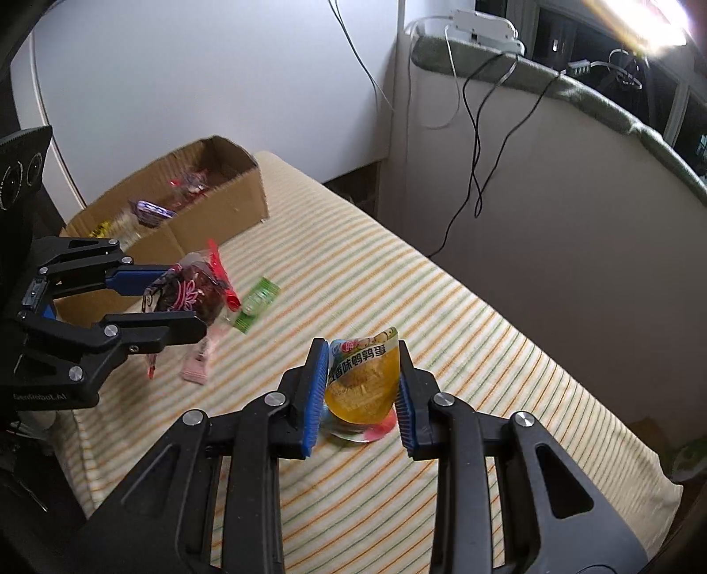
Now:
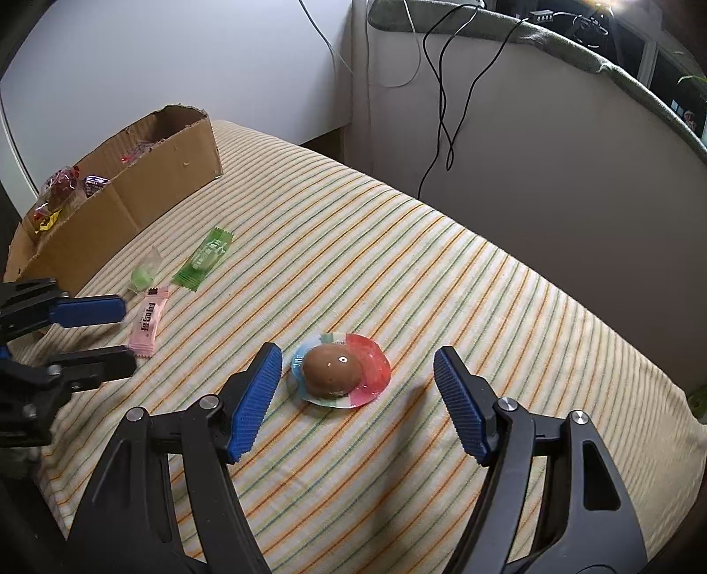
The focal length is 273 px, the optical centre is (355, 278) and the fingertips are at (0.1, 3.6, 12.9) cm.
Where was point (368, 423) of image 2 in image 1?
[375, 455]
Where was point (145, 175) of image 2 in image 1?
[198, 217]
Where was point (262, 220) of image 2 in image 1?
[305, 276]
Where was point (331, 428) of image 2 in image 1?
[347, 455]
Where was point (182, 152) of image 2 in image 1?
[234, 199]
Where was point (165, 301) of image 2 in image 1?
[217, 338]
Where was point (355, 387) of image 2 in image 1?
[368, 427]
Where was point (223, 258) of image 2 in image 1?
[271, 308]
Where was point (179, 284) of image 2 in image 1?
[230, 324]
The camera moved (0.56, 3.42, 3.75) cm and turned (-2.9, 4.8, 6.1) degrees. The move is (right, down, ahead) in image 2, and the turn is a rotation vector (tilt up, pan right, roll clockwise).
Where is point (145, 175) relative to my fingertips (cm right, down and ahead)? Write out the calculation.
In image 1: (198, 217)
Lens distortion: too large to triangulate
Estimated depth ≈ 15.7 cm
Right of the camera ≈ -16.6 cm
Down from the camera ≈ -8.2 cm
Offset = (right, down, depth) - fingertips = (-16.6, -8.2, 15.7) - (0.1, 3.6, 12.9) = (-16.7, -11.8, 2.8) cm
Between the fingers? no
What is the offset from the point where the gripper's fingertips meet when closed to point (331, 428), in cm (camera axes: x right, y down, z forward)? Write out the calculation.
In image 1: (347, 455)
Lens distortion: too large to triangulate
Estimated depth ≈ 11.2 cm
Right of the camera ≈ -1.1 cm
Down from the camera ≈ 6.9 cm
Offset = (right, down, depth) - fingertips = (-1.1, 6.9, 11.2) - (0.1, 3.6, 12.9) = (-1.2, 3.3, -1.7) cm
Between the fingers? no
